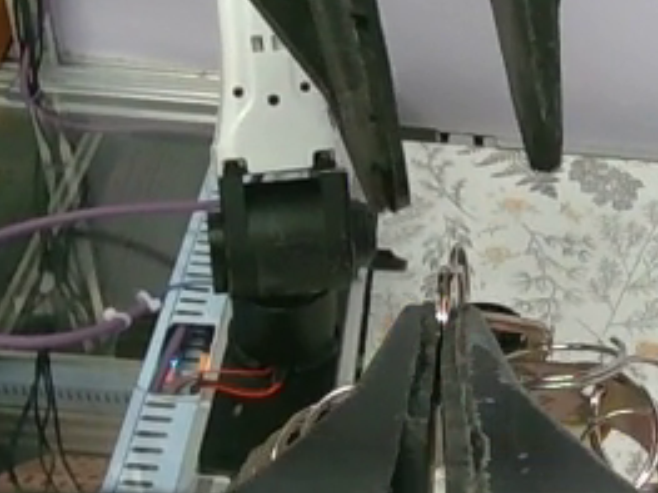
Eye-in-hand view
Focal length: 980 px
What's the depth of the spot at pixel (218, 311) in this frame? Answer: 0.654 meters
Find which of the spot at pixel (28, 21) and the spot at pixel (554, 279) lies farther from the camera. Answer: the spot at pixel (28, 21)
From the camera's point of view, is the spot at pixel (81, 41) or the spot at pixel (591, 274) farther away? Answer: the spot at pixel (81, 41)
